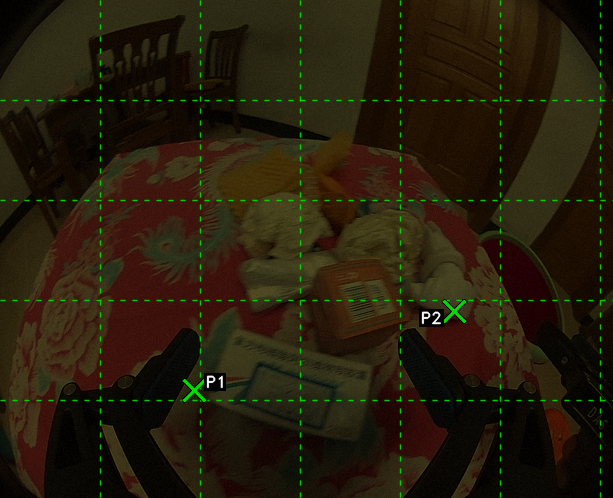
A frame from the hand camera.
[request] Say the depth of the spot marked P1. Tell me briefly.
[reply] The spot marked P1 lies at roughly 128 mm from the camera.
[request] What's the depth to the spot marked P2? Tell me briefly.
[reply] Looking through the camera, the spot marked P2 is about 156 mm away.
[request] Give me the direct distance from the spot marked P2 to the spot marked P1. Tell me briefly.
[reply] The spot marked P2 and the spot marked P1 are 198 mm apart.
